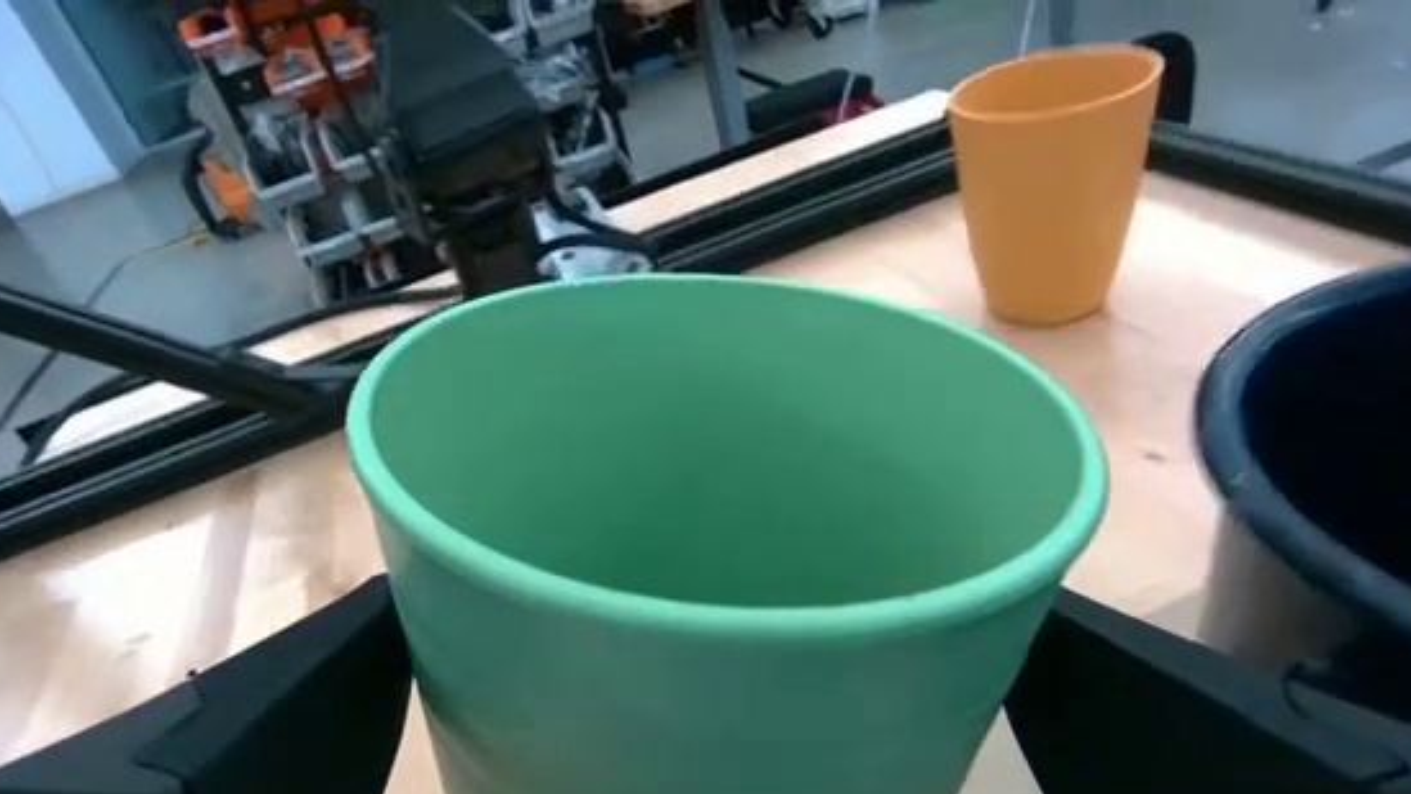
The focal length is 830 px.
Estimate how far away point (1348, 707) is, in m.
0.068
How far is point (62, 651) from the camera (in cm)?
39.8
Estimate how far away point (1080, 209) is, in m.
0.341
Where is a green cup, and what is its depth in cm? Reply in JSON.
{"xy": [738, 489], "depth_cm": 14.5}
